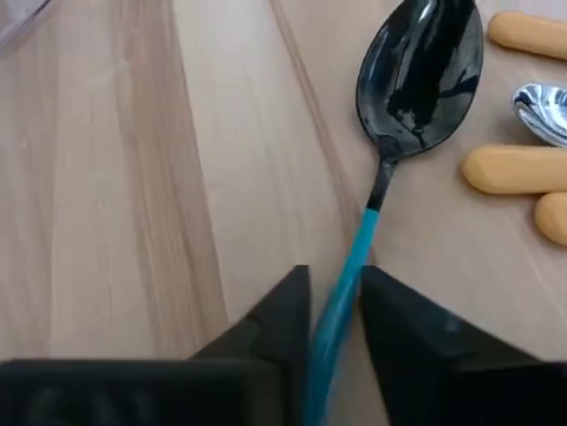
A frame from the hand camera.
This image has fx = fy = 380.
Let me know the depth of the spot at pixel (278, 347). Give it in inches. Looks like 2.4 inches.
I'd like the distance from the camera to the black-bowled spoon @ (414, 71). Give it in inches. 4.4 inches.
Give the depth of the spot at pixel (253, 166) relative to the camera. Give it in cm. Maybe 11.5 centimetres.
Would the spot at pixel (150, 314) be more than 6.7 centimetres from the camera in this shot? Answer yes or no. yes
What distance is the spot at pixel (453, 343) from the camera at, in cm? Estimated at 6.1 centimetres.
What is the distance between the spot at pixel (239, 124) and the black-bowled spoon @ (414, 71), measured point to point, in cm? Straight line: 5.6 centimetres.
